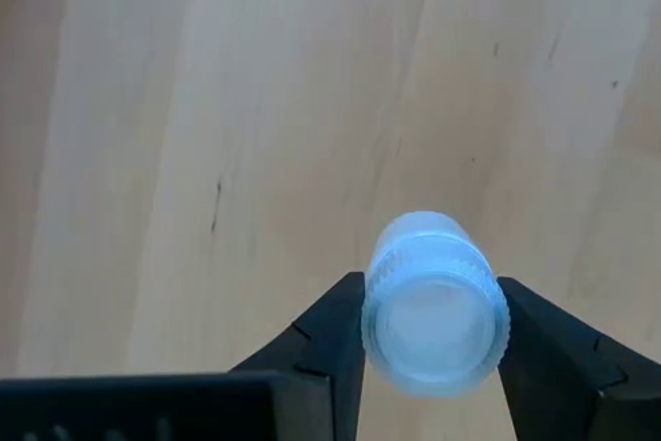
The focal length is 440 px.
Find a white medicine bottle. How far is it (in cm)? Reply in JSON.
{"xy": [437, 315], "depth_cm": 8.5}
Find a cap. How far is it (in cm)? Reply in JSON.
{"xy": [434, 265], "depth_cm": 8.4}
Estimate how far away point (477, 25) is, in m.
0.18
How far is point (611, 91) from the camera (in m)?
0.19
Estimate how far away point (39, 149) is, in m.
0.18
